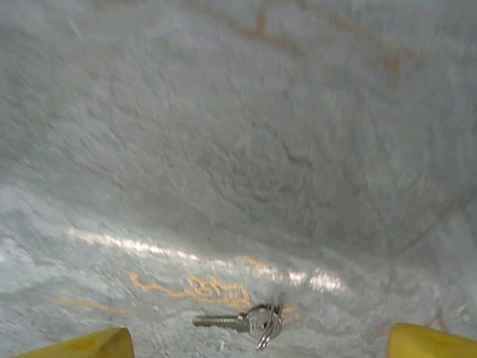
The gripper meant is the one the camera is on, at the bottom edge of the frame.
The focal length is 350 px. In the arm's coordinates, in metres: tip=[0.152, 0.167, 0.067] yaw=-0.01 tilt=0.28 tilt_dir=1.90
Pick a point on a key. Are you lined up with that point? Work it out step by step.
Key: at (261, 320)
Spot straight below the gripper: (273, 270)
Gap right in the picture: about -0.006 m
Gap up in the picture: about -0.023 m
Picture right, in the arm's axes = (cos(yaw), sin(yaw)) = (cos(-0.01), sin(-0.01)) = (1.000, -0.010)
Picture up, in the arm's axes = (-sin(yaw), cos(yaw)) = (0.010, 1.000)
Move = gap right * picture right + gap up * picture up = -0.006 * (1.000, -0.010) + (-0.023) * (0.010, 1.000) = (-0.006, -0.023) m
New position = tip + move = (0.152, 0.167) + (-0.006, -0.023) = (0.146, 0.144) m
Length of the move = sqrt((-0.006)^2 + (-0.023)^2) = 0.024 m
Lined up (within 0.02 m)? 0.024 >= 0.02, so no
